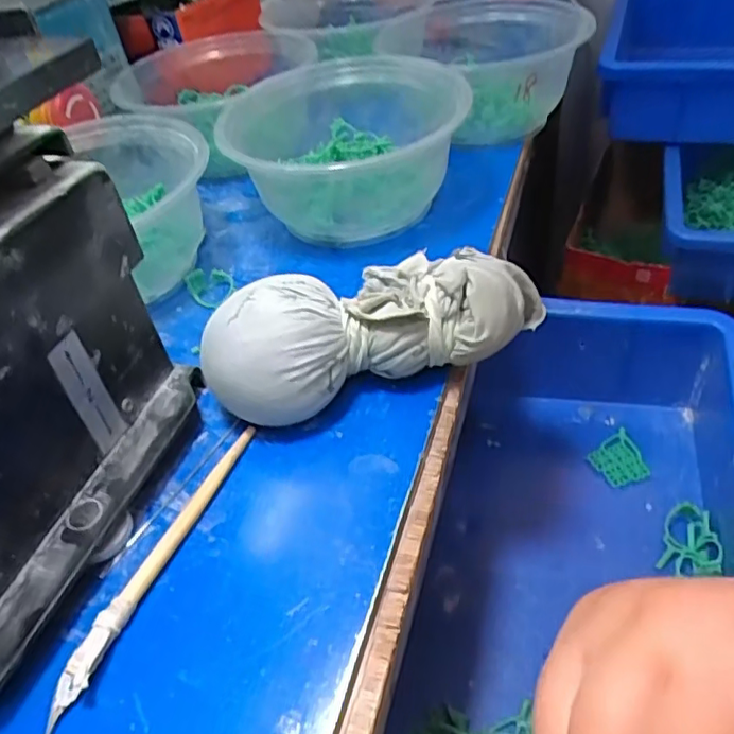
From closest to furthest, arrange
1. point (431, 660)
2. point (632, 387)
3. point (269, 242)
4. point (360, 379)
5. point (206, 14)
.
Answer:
point (360, 379) → point (431, 660) → point (269, 242) → point (632, 387) → point (206, 14)

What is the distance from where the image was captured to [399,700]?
0.300 meters

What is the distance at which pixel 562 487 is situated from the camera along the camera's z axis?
0.380 m

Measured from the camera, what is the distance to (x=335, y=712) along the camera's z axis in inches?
7.21

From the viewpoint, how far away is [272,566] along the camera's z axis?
220mm

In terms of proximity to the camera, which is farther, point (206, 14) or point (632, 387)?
point (206, 14)

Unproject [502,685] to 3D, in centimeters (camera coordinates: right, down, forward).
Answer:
(6.4, 15.1, 30.4)

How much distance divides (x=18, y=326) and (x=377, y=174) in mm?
198

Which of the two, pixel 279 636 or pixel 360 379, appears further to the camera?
pixel 360 379

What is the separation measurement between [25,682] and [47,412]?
0.085 metres

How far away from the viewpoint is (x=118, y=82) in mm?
425

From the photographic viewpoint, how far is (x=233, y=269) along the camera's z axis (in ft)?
1.158

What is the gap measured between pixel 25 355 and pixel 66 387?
2.5cm

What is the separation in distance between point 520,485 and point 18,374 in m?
0.281

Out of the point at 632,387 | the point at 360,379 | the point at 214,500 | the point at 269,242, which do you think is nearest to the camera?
the point at 214,500

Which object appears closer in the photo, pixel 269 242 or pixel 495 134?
pixel 269 242

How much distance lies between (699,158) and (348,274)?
0.462 meters

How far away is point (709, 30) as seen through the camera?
0.717 metres

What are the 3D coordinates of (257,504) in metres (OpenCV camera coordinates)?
(-0.041, 0.051, 0.239)

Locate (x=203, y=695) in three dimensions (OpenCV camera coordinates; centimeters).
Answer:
(-4.9, 9.8, 19.1)

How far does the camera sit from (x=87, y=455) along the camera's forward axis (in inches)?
9.25

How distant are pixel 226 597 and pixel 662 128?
0.569m

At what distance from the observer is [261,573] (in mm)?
219
